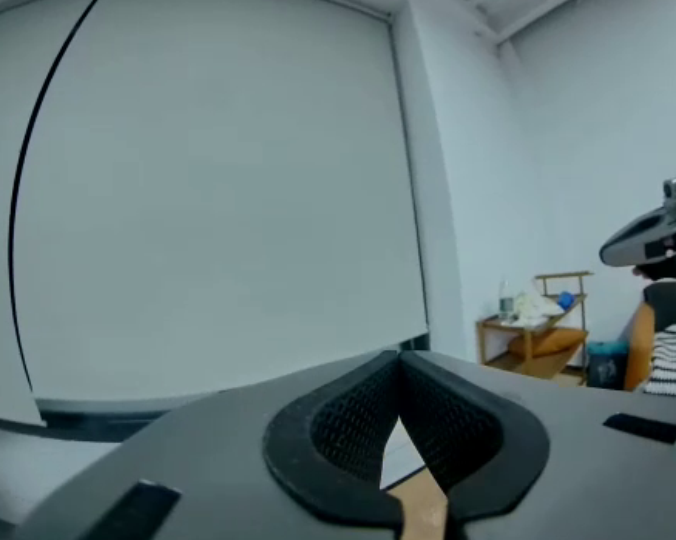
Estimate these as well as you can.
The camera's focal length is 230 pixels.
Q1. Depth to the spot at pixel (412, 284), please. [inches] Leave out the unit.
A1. 41.4

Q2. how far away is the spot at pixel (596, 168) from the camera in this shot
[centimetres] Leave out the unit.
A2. 79.7

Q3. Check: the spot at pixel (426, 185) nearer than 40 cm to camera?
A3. no

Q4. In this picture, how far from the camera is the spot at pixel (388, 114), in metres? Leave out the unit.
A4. 0.998

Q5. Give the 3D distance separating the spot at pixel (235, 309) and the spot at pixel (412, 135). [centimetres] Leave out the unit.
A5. 110.4

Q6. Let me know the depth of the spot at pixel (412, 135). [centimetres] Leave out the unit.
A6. 101.1

